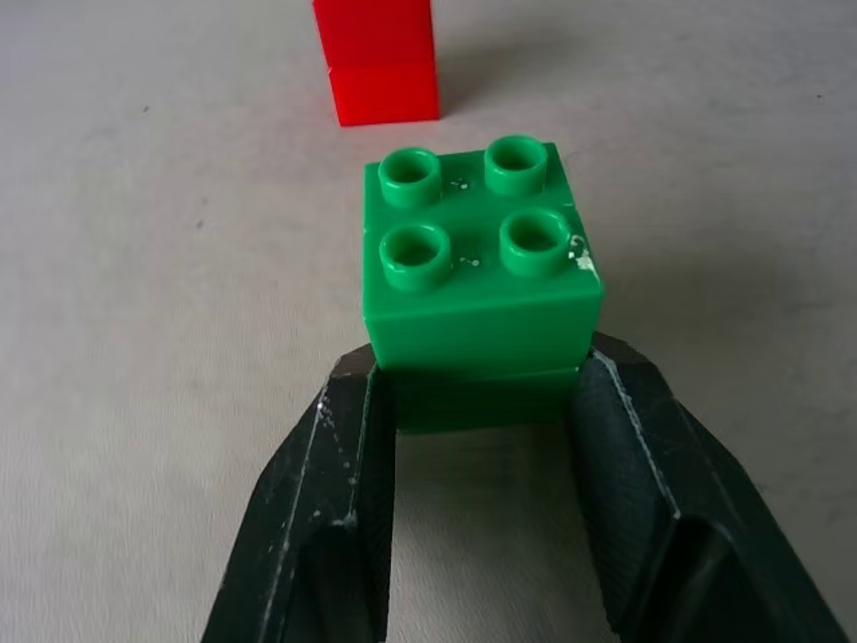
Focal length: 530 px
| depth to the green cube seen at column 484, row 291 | 7.4 cm. |
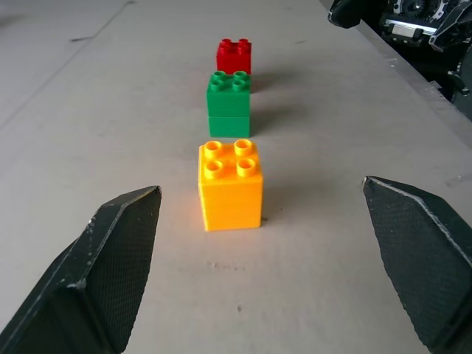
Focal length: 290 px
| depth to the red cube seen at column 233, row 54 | 24.7 cm. |
